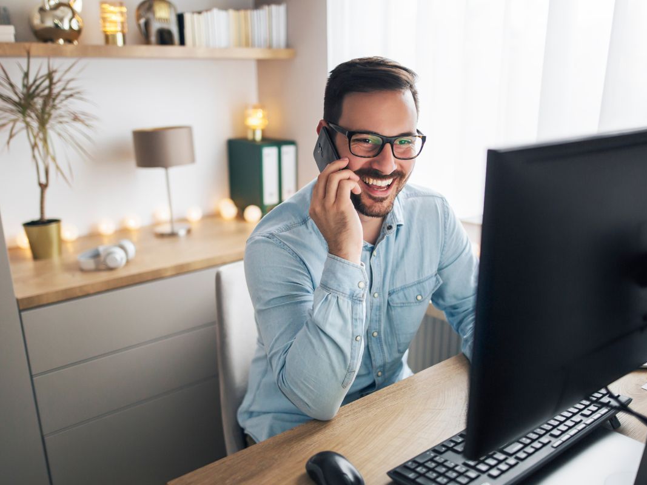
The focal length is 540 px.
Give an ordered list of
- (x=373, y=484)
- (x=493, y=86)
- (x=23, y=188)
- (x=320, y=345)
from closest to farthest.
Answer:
(x=373, y=484) → (x=320, y=345) → (x=493, y=86) → (x=23, y=188)

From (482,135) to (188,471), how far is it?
172 cm

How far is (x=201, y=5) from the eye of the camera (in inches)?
98.1

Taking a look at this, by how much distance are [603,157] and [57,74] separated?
2.20 metres

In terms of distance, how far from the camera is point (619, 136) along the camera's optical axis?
579mm

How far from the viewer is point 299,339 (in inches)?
40.4

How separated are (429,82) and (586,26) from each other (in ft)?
1.96

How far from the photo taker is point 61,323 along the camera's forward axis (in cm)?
175

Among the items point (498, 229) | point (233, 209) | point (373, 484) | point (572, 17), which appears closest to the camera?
point (498, 229)

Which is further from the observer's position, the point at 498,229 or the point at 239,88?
the point at 239,88

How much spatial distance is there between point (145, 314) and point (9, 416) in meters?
0.51

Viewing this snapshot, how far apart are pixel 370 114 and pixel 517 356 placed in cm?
73

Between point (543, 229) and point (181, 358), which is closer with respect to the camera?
point (543, 229)

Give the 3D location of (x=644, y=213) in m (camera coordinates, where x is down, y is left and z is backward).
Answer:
(-0.03, -0.38, -0.65)

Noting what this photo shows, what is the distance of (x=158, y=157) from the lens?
2.22 metres

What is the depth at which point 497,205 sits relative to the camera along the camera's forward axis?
499 millimetres

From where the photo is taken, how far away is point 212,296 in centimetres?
209

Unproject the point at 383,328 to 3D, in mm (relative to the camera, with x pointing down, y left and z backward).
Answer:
(204, -143, -1287)

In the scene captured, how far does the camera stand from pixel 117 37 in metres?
2.16

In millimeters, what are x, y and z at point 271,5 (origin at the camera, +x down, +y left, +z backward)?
(-1094, 238, -2505)

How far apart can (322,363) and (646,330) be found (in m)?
0.53

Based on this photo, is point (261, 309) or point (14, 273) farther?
point (14, 273)

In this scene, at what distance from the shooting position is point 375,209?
1.26m
